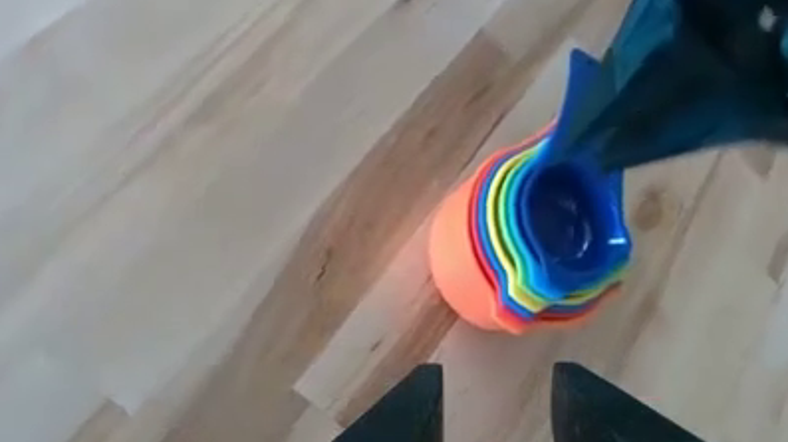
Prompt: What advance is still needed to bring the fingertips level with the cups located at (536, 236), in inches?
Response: Around 6.8 in forward.

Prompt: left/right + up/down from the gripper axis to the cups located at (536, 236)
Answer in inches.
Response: It's 1.1 in right and 0.8 in down.

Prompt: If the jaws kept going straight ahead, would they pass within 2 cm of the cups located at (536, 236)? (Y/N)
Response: N

